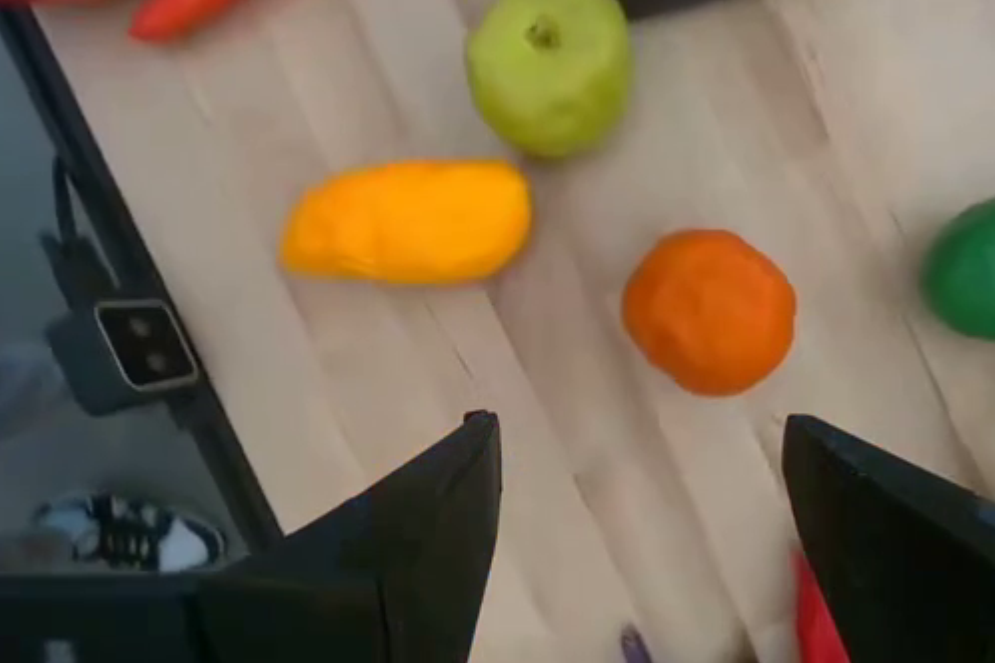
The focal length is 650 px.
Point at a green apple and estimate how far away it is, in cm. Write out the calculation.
Pixel: (548, 44)
Endpoints: (489, 15), (621, 115)
Apparent span = √((621 − 489)² + (115 − 15)²) = 166 px
Real span ≈ 6.8 cm
Distance from the camera = focal length × real span / apparent span = 650 × 6.8 / 166 = 26.6 cm
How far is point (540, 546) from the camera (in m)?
0.33
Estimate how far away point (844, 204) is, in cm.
32.0
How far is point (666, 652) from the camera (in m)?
0.33
